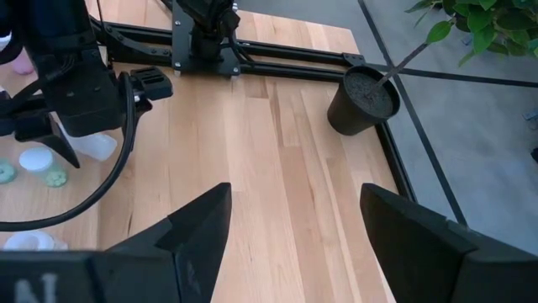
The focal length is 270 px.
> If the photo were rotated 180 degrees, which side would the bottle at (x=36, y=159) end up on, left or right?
right
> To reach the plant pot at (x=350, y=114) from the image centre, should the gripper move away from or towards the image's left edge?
away from
